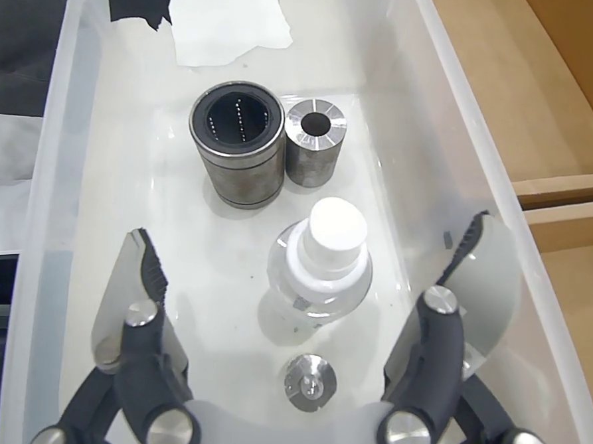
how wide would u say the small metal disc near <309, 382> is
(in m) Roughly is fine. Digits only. 0.03
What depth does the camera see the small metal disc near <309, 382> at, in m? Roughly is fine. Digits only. 0.18
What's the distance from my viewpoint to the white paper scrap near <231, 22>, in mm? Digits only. 198
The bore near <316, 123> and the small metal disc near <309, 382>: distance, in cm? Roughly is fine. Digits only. 16
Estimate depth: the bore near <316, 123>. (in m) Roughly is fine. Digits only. 0.20
